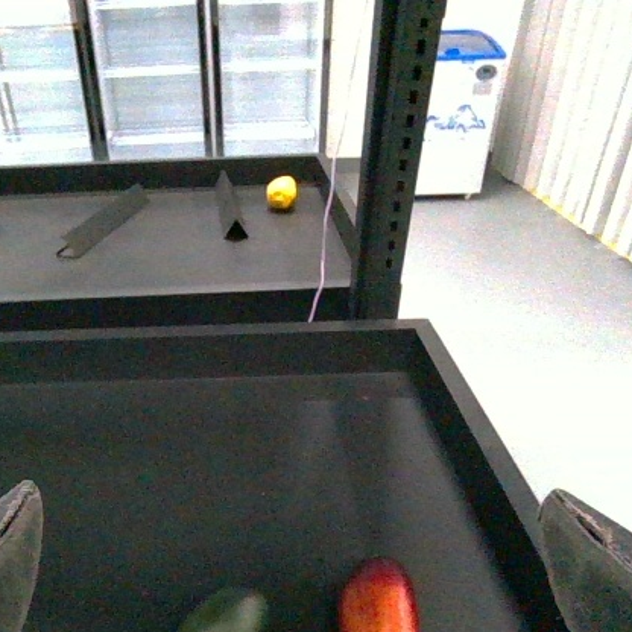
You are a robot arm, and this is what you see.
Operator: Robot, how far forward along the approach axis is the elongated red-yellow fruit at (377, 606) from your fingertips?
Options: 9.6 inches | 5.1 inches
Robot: 9.6 inches
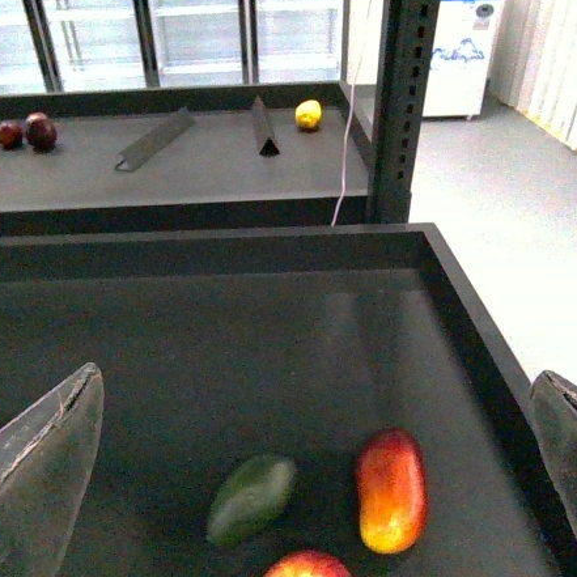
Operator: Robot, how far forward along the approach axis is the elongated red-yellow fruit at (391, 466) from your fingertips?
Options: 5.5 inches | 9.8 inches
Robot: 9.8 inches
